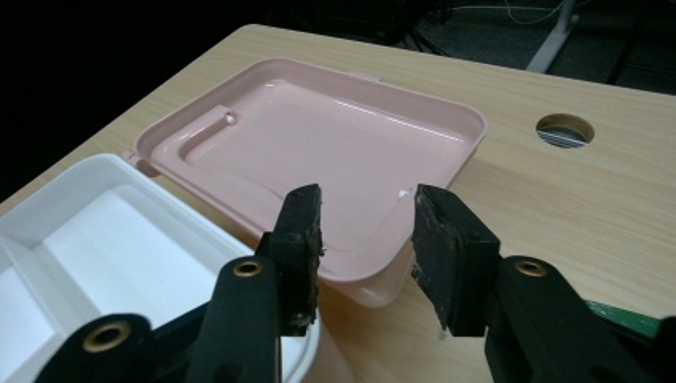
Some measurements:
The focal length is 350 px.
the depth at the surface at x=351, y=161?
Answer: Roughly 242 mm from the viewpoint.
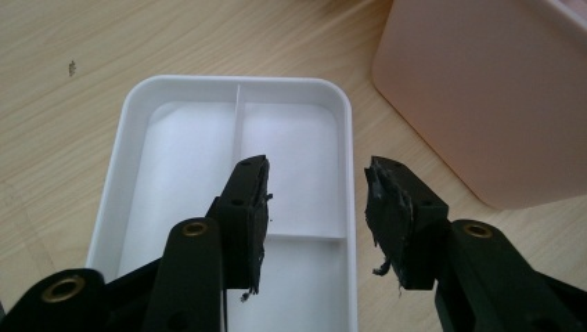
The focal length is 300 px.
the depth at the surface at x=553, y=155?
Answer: Roughly 138 mm from the viewpoint.
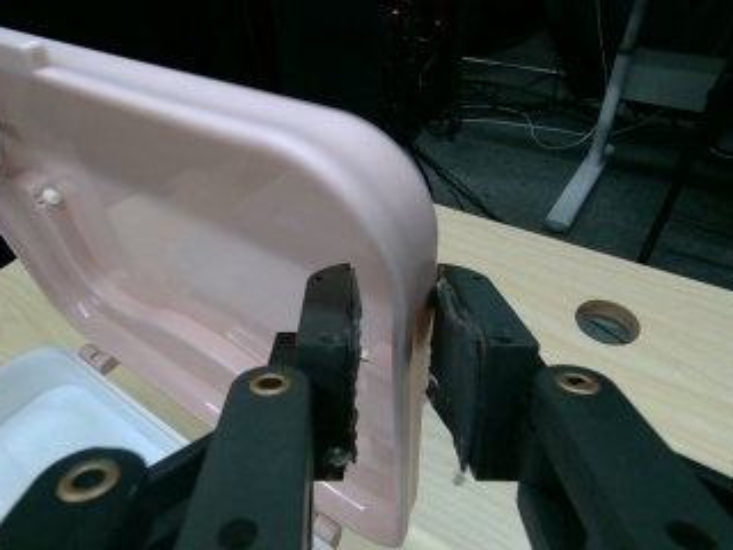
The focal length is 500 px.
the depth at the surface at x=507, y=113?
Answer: Roughly 1923 mm from the viewpoint.
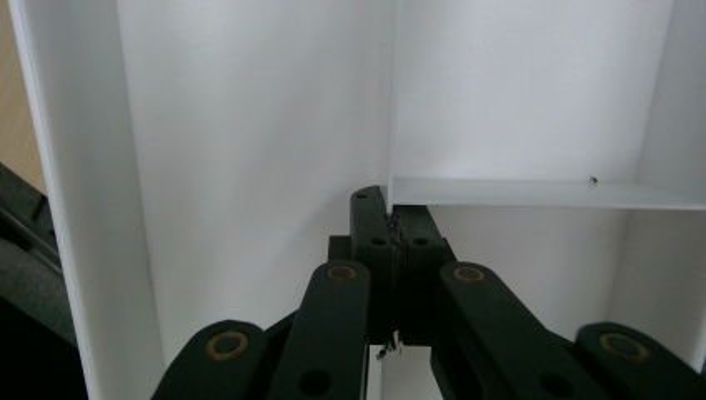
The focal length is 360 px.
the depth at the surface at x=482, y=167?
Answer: Roughly 175 mm from the viewpoint.
